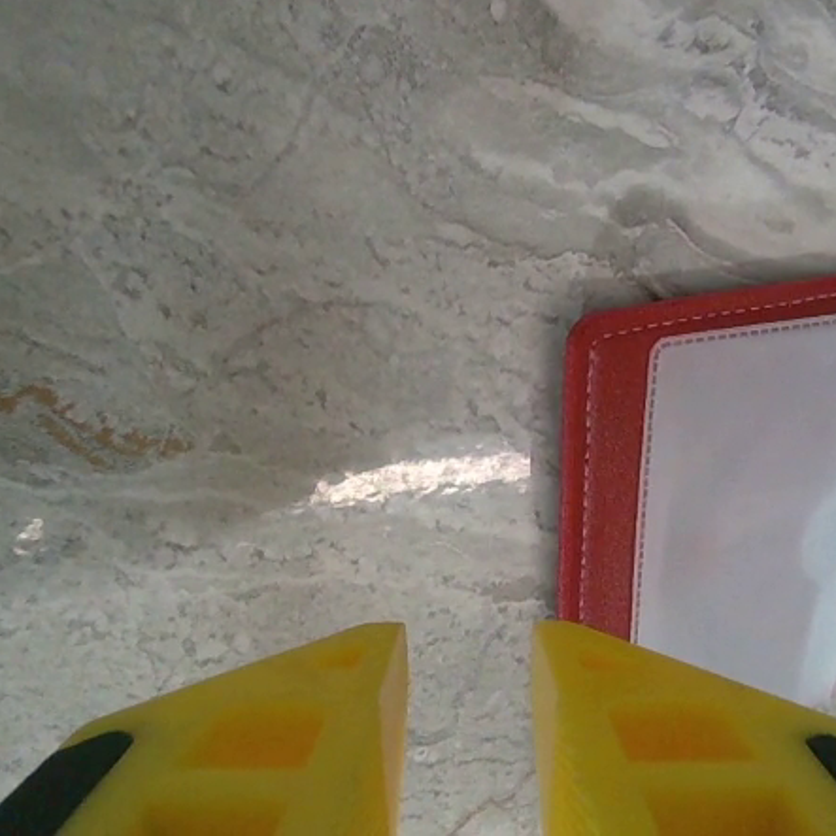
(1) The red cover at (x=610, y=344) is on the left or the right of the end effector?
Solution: right
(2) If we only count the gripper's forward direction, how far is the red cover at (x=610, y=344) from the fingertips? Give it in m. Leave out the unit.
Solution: 0.041
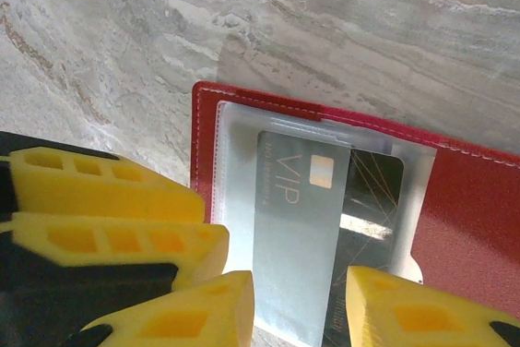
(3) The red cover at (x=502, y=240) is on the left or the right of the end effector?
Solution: right
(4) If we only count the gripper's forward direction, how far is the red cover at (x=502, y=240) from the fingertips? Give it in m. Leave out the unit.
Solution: 0.019
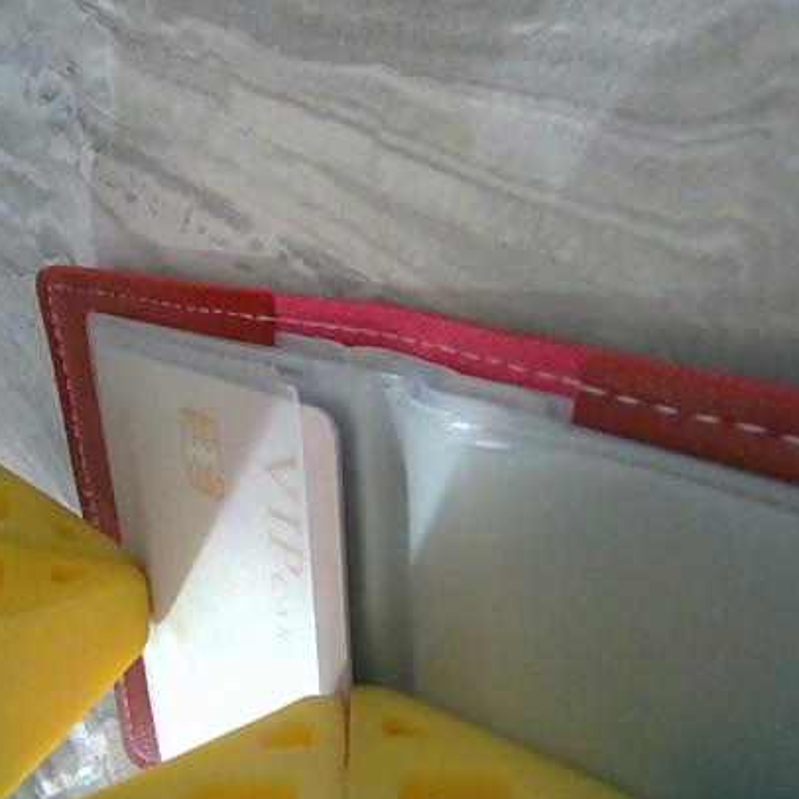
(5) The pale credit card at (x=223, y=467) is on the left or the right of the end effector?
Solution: left
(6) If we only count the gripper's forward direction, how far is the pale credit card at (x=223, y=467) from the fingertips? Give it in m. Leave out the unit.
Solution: 0.019
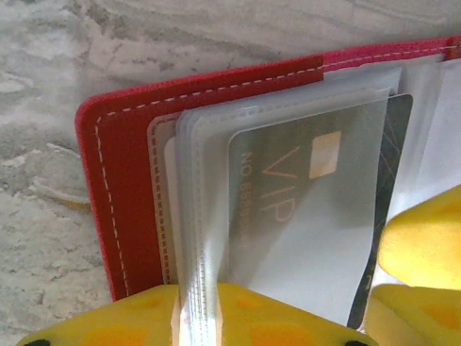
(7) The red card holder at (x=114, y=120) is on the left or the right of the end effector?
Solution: left
